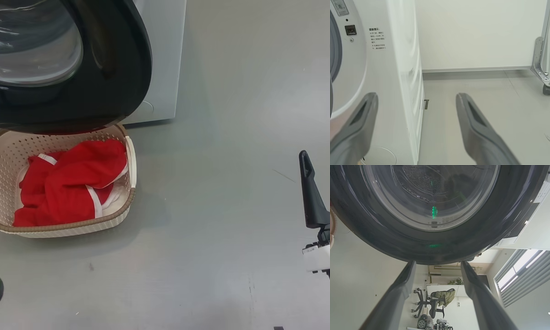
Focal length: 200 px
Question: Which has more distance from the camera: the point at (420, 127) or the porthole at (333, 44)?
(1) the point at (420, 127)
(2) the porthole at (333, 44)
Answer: 1

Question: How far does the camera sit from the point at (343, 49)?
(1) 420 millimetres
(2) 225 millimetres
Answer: 1

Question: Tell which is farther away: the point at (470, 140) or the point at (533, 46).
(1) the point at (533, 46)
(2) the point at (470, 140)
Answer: 1

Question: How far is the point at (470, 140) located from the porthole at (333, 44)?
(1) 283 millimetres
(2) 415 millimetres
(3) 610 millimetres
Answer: 2

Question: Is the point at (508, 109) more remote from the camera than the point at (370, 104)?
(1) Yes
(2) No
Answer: 1

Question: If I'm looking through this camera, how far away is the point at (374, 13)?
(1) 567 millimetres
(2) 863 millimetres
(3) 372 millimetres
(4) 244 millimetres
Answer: 3

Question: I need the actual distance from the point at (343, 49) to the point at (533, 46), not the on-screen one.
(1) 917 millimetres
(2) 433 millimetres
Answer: 1

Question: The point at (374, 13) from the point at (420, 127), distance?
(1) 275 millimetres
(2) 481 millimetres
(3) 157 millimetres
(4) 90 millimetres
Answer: 2

